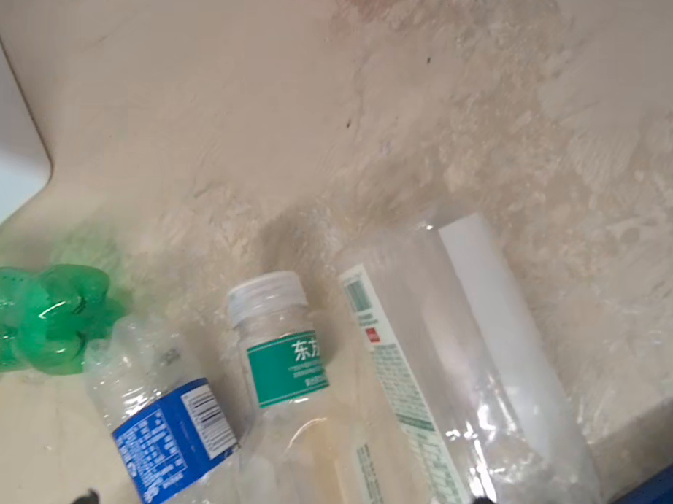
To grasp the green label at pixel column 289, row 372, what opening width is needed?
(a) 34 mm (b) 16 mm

(a)

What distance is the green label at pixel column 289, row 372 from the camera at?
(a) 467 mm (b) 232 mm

(b)

